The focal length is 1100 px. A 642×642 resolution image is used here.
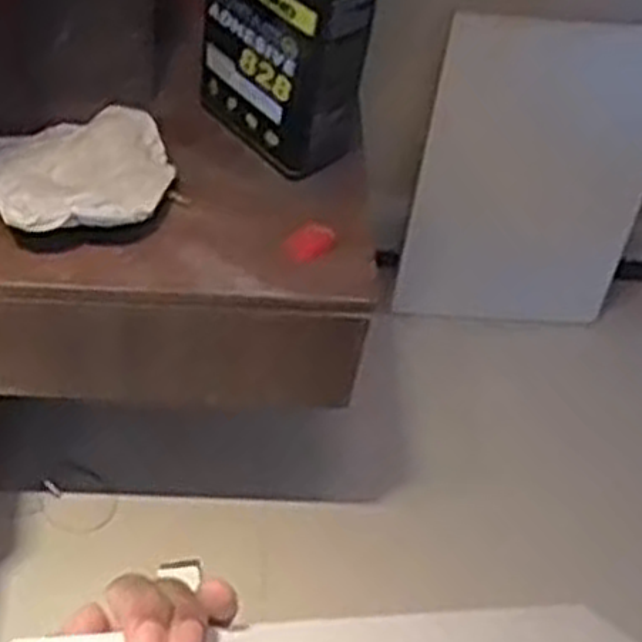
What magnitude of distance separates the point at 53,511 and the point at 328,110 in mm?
668

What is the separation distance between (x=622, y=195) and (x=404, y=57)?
0.39 meters

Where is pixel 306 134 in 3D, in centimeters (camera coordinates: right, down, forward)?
(-1.5, -18.6, 110.4)

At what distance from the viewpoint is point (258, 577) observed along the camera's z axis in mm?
1419

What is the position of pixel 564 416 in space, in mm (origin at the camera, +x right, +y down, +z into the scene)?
(392, 154, 1806)

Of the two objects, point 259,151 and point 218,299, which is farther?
point 259,151

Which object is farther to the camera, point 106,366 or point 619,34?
point 619,34

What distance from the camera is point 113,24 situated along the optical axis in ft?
3.80

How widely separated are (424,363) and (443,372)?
0.118ft

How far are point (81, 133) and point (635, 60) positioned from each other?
0.76m

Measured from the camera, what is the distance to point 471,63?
1484mm

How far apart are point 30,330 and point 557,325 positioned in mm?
944

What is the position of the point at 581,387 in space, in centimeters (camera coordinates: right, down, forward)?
(41.7, 10.8, 179.6)

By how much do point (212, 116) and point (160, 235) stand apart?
7.04 inches

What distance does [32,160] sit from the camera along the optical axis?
3.536 ft

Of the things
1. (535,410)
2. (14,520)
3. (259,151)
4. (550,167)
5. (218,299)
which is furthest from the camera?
(535,410)

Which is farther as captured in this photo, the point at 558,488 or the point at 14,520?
the point at 558,488

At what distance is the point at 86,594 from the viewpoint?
1368 millimetres

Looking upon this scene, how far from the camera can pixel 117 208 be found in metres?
1.04

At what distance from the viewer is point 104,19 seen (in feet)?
3.79

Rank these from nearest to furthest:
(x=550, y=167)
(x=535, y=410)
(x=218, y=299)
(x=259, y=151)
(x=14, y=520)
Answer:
(x=218, y=299) < (x=259, y=151) < (x=14, y=520) < (x=550, y=167) < (x=535, y=410)

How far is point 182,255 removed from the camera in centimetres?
104.9

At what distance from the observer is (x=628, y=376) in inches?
69.63
